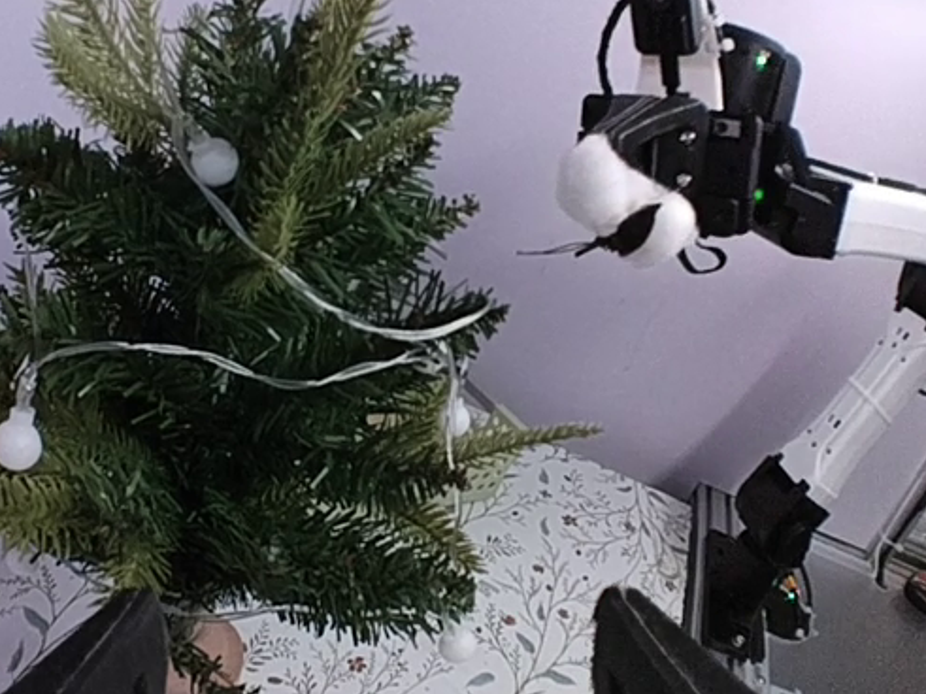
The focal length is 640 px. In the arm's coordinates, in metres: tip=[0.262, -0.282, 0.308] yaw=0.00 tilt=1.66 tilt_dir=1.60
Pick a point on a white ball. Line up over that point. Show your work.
White ball: at (16, 442)
Where the gripper would land: below the image
Gap right in the image ≈ -0.098 m
Gap up in the image ≈ 0.068 m
Image right, in the arm's axes = (cos(yaw), sin(yaw)) = (cos(0.00), sin(0.00)) = (1.000, 0.000)
Image up, in the arm's axes = (-sin(yaw), cos(yaw)) = (0.000, 1.000)
Move = gap right × image right + gap up × image up = -0.098 × (1.000, 0.000) + 0.068 × (0.000, 1.000) = (-0.098, 0.068) m
Goal = tip + move = (0.262, -0.282) + (-0.098, 0.068) = (0.164, -0.214) m
Length of the move = √((-0.098)² + 0.068²) = 0.119 m
Lined up to begin with (within 0.02 m)? 0.119 ≥ 0.02, so no
